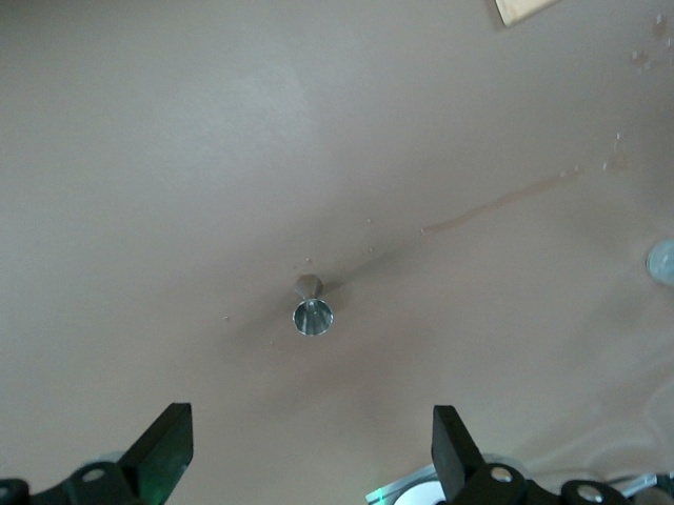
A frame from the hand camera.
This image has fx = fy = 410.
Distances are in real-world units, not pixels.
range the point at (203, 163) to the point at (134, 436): 433 mm
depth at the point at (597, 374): 699 mm
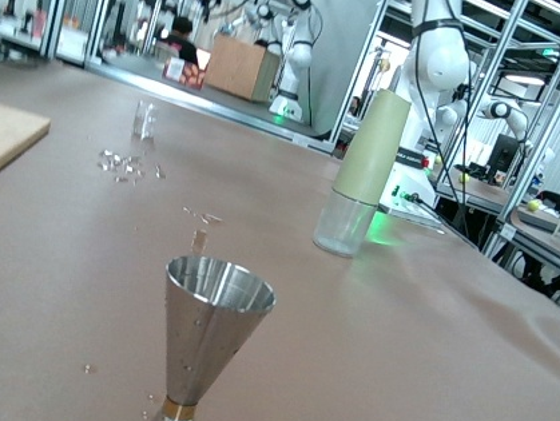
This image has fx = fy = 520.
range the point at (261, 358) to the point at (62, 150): 521 mm
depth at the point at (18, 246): 432 mm
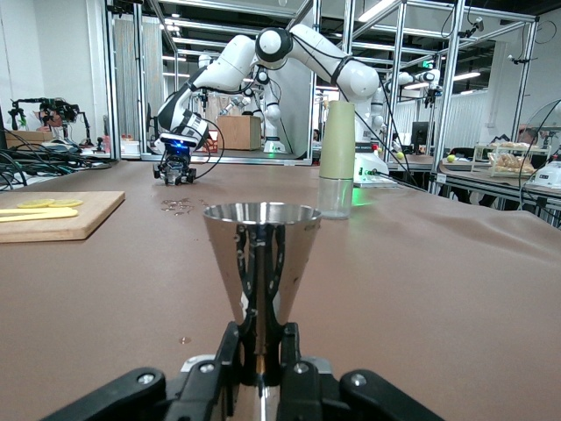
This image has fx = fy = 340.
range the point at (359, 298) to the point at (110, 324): 236 mm
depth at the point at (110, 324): 286 mm
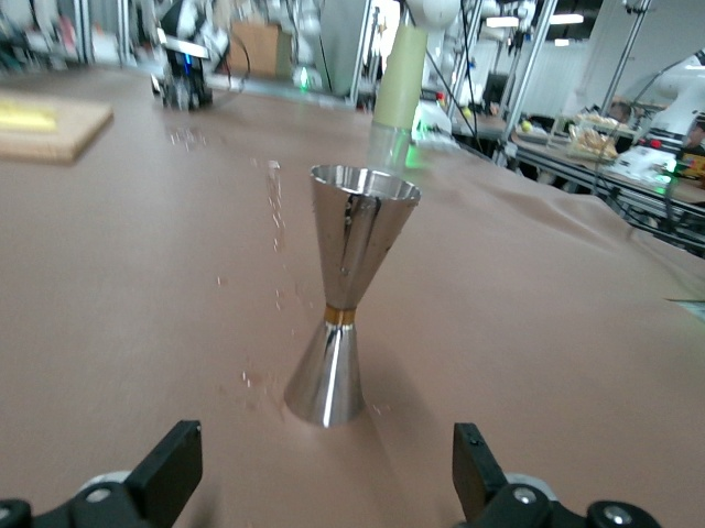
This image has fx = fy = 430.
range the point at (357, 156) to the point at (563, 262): 489 mm
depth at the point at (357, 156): 863 mm
